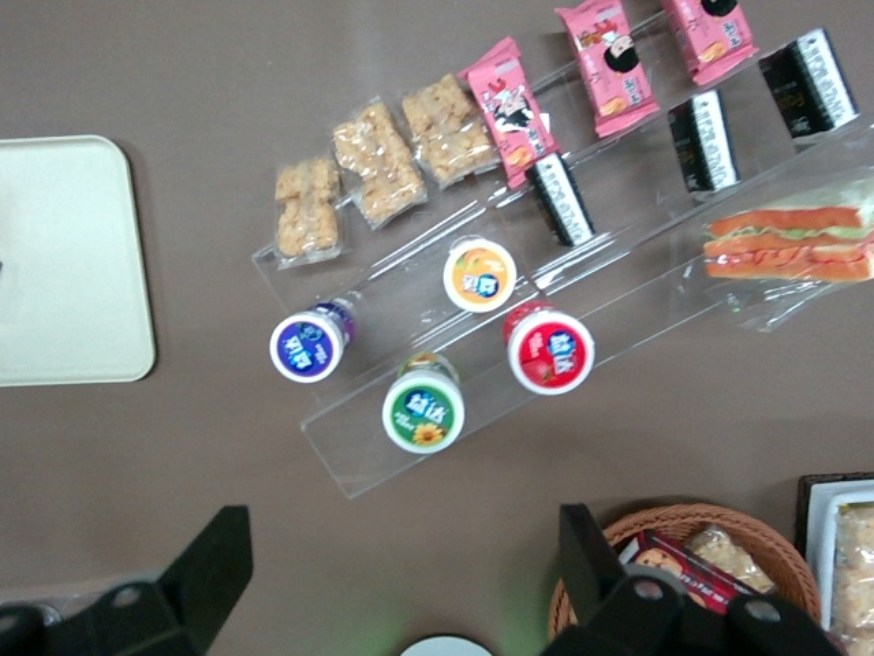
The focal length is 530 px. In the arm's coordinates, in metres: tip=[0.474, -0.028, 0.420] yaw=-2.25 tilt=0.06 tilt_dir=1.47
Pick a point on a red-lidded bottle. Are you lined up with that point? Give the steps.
Red-lidded bottle: pixel (551, 351)
Where the gripper would land: (456, 314)
Offset right in the picture ≈ 0.070 m
Offset up in the picture ≈ 0.006 m (measured parallel to the ground, though from here the point appears below the landing spot)
Picture right, in the arm's axes = (cos(yaw), sin(yaw)) = (cos(-2.25), sin(-2.25)) = (-0.628, -0.778)
Picture up, in the arm's axes = (-sin(yaw), cos(yaw)) = (0.778, -0.628)
Move = offset right × picture right + offset up × picture up = 0.070 × (-0.628, -0.778) + 0.006 × (0.778, -0.628) = (-0.039, -0.058) m
New position = tip + move = (0.474, -0.028) + (-0.039, -0.058) = (0.435, -0.086) m
Length of the move = √((-0.039)² + (-0.058)²) = 0.070 m
Lined up (within 0.02 m)? 0.070 ≥ 0.02, so no
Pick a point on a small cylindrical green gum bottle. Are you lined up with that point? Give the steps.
Small cylindrical green gum bottle: pixel (425, 409)
Where the gripper would land: (456, 314)
Offset right in the picture ≈ -0.013 m
Offset up in the picture ≈ -0.033 m
Picture right, in the arm's axes = (cos(yaw), sin(yaw)) = (cos(-2.25), sin(-2.25)) = (-0.628, -0.778)
Picture up, in the arm's axes = (-sin(yaw), cos(yaw)) = (0.778, -0.628)
Move = offset right × picture right + offset up × picture up = -0.013 × (-0.628, -0.778) + (-0.033) × (0.778, -0.628) = (-0.018, 0.031) m
New position = tip + move = (0.474, -0.028) + (-0.018, 0.031) = (0.456, 0.003) m
Length of the move = √((-0.018)² + 0.031²) = 0.036 m
Lined up (within 0.02 m)? 0.036 ≥ 0.02, so no
